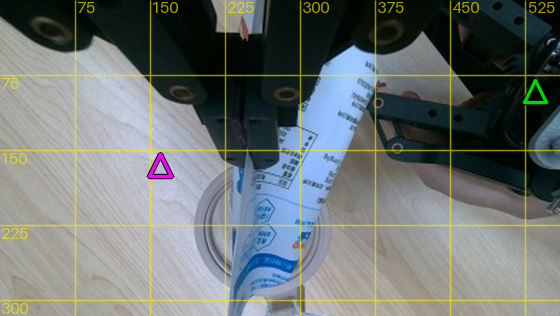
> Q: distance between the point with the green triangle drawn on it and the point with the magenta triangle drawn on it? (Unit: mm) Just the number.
258
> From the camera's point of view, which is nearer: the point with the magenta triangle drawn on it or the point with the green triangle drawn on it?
point with the green triangle drawn on it
